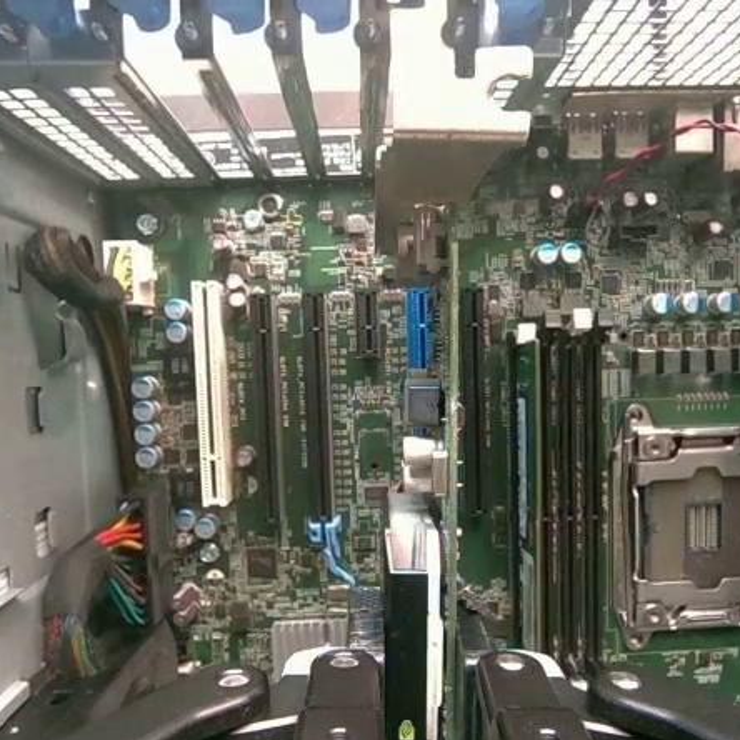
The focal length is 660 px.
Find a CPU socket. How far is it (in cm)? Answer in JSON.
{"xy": [704, 559], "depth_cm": 27.0}
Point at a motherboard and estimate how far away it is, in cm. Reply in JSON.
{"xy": [670, 350], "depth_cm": 26.0}
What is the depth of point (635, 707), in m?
0.096
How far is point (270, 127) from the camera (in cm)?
20.1
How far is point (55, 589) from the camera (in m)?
0.200
